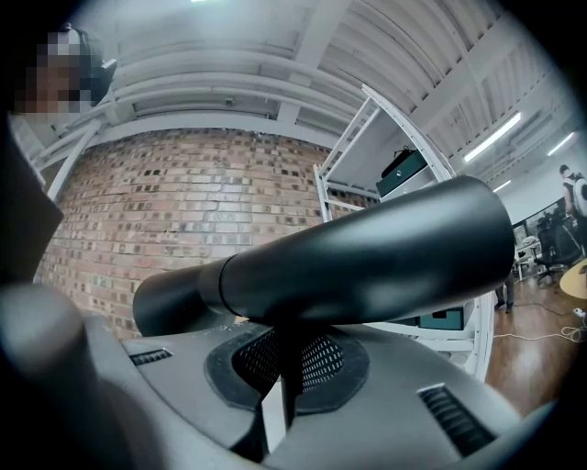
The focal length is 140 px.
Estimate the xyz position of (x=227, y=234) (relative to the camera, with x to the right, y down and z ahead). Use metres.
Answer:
(-0.344, -0.005, 0.681)

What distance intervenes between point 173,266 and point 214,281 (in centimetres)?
69.0

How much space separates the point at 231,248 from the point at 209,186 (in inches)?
16.12

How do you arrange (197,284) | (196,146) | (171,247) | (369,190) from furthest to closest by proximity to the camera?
(369,190) > (196,146) > (171,247) > (197,284)

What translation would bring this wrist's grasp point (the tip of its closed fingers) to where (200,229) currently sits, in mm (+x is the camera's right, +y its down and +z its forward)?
(-475, -82, 536)

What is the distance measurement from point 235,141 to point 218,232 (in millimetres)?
753

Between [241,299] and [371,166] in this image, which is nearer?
[241,299]

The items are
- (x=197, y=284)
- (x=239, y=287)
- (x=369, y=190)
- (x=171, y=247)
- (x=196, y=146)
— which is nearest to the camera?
(x=239, y=287)

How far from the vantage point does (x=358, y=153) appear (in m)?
0.713

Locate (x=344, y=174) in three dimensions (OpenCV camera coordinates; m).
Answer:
(0.358, -0.425, 0.895)

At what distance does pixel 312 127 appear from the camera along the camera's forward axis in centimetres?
156.4

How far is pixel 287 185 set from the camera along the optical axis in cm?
90.5

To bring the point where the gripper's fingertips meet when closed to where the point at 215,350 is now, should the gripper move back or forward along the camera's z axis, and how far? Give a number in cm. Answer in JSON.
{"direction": "back", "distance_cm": 5.8}

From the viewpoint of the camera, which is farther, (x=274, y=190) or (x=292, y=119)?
(x=292, y=119)

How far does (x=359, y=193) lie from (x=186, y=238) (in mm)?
1258

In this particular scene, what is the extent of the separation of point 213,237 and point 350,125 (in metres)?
0.924

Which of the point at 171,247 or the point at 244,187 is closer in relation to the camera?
the point at 171,247

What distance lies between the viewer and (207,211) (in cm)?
68.5

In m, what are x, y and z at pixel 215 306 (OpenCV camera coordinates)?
(-0.067, 0.061, 0.103)

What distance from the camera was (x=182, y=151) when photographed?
0.748 meters

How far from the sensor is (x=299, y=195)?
35.71 inches

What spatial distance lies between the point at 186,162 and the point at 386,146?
1271 mm

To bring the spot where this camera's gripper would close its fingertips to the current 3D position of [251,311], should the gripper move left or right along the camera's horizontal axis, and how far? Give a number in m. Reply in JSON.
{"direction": "left", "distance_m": 0.021}

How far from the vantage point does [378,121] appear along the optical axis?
503 millimetres

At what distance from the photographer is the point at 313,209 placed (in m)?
0.903

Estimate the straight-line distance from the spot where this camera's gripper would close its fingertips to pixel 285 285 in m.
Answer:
0.046

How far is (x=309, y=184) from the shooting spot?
970mm
